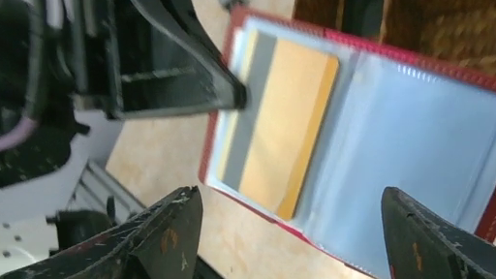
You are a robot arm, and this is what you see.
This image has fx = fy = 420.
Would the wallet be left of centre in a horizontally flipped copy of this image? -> Yes.
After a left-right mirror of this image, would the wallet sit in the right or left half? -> Left.
